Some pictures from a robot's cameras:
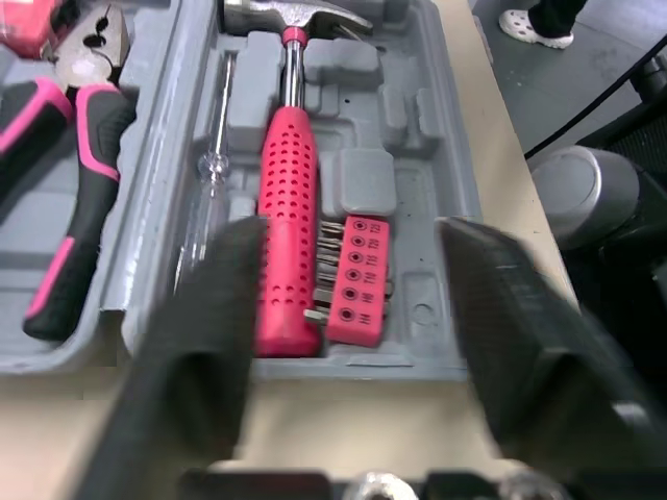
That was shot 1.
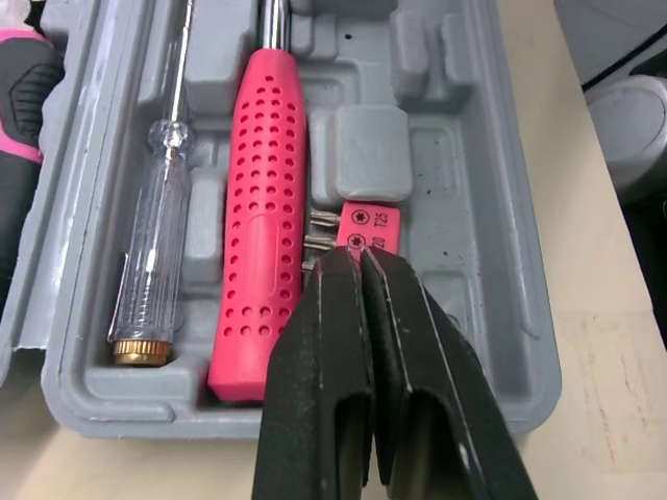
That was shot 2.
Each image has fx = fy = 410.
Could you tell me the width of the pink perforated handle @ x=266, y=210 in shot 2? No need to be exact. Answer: Just about 22 mm.
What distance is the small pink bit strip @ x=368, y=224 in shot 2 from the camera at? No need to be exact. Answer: It's about 115 mm away.
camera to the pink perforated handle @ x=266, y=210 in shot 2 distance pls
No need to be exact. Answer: Approximately 111 mm.
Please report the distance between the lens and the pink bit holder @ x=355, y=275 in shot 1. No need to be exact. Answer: 142 mm, roughly.
